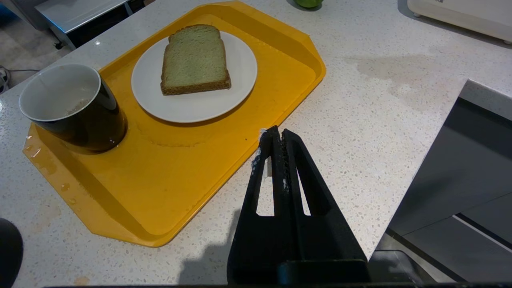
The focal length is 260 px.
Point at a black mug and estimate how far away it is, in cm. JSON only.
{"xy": [68, 102], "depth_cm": 34.7}
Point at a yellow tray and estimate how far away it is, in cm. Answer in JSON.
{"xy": [136, 188], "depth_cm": 34.6}
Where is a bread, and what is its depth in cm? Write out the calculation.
Position in the image: (194, 70)
Endpoints: (163, 62), (225, 55)
Size in the image = √((225 - 163)² + (62 - 55)²) = 62 px
Real size ≈ 10.1 cm
Distance = focal length · real size / size in the image = 260 · 10.1 / 62 = 42.4 cm
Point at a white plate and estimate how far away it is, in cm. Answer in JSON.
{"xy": [194, 107], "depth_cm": 39.9}
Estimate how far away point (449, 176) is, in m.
0.643
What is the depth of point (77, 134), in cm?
31.7
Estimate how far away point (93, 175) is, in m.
0.355
